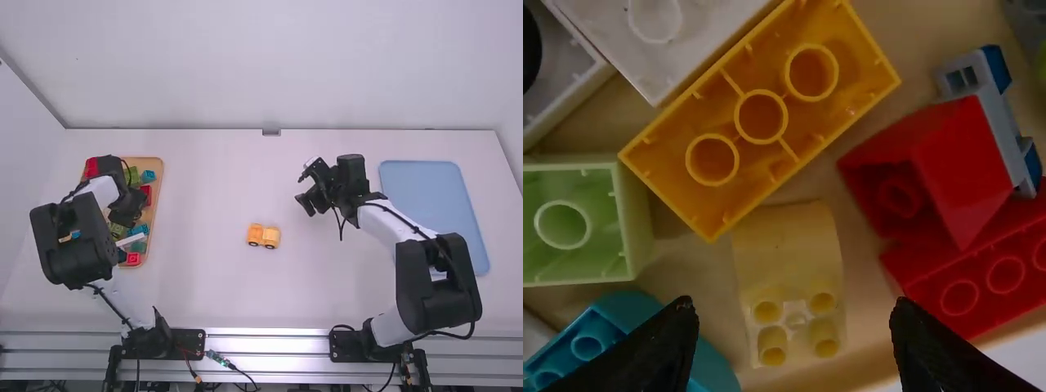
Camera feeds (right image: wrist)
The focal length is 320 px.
Question: my fingertips and the orange block at <760, 117>: how far apart?
Answer: ~5.8 centimetres

Question: In the wrist view, how should the gripper be shifted to sit in line with the pale yellow block at <788, 279>?
Answer: Left by 0.1 centimetres; up by 0.9 centimetres

Question: Measured only along the gripper's pointing direction, how far away from the fingertips is the pale yellow block at <788, 279>?
Answer: ~0.6 centimetres

